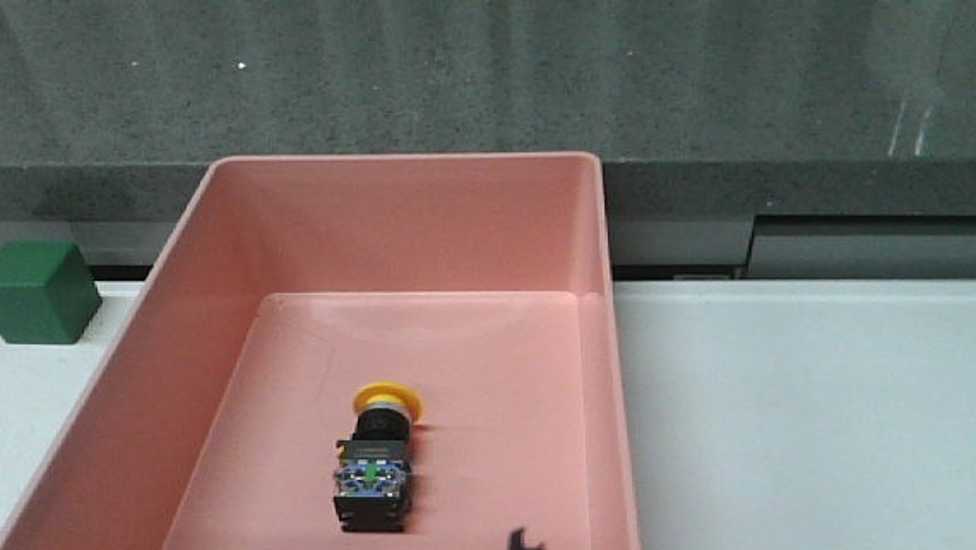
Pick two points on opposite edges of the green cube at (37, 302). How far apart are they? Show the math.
Actual span ≈ 6.5 cm
Opposite edges: (37, 242), (37, 341)
Span in the image = 341 − 242 = 99 px
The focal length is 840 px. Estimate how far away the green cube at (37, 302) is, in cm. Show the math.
Depth = focal length × actual span ÷ span in the image = 840 × 6.5 ÷ 99 = 55.2 cm
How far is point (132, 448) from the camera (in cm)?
40.7
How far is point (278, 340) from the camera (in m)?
0.550
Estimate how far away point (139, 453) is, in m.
0.412
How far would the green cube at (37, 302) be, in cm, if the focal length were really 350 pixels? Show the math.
Depth = focal length × actual span ÷ span in the image = 350 × 6.5 ÷ 99 = 23.0 cm
